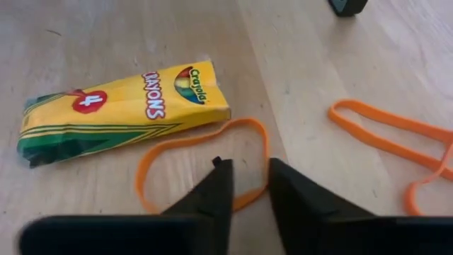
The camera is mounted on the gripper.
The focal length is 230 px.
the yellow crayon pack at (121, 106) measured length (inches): 3.4
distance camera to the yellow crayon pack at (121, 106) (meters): 0.098
